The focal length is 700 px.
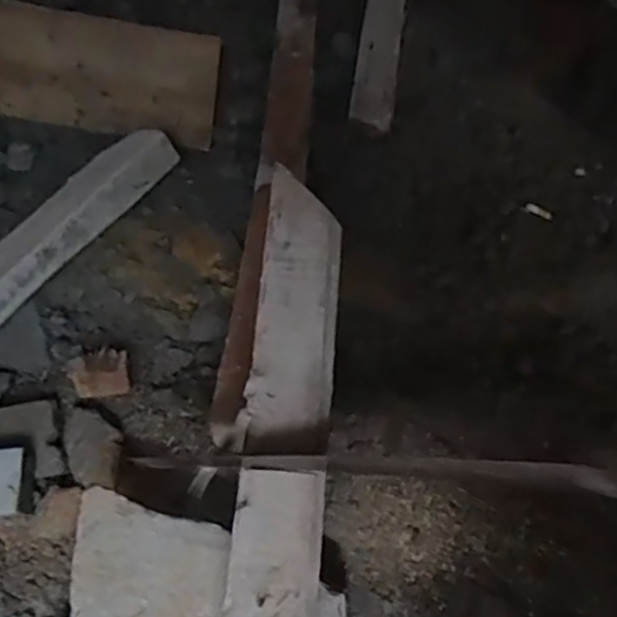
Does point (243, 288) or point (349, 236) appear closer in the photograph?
point (243, 288)

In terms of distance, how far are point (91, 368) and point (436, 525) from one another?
1.156ft

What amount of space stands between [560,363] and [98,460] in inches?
17.94

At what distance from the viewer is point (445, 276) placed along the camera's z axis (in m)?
0.756

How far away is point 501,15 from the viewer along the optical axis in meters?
1.000

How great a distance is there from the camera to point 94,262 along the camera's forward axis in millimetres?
744

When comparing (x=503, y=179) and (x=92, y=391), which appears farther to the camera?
(x=503, y=179)

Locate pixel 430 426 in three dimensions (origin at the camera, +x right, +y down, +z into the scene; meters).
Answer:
(0.114, 0.111, 0.655)

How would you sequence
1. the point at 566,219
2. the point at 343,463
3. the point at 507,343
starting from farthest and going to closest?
1. the point at 566,219
2. the point at 507,343
3. the point at 343,463

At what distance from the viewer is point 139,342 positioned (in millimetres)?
733

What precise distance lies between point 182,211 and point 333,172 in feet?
0.593

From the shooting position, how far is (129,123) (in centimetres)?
82.2

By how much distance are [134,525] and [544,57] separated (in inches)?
32.26

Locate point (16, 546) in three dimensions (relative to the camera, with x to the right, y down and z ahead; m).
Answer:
(-0.256, 0.209, 0.611)

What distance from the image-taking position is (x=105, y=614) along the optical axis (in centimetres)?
49.2

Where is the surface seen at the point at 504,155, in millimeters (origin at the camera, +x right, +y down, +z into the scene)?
(246, -193, 879)

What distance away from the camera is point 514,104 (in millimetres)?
929

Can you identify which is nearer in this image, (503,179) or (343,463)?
(343,463)

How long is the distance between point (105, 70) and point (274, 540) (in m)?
0.643

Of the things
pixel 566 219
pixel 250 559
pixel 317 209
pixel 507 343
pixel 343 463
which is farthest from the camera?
pixel 566 219

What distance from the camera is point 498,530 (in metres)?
0.608

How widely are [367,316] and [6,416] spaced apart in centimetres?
36.1

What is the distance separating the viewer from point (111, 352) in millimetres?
684
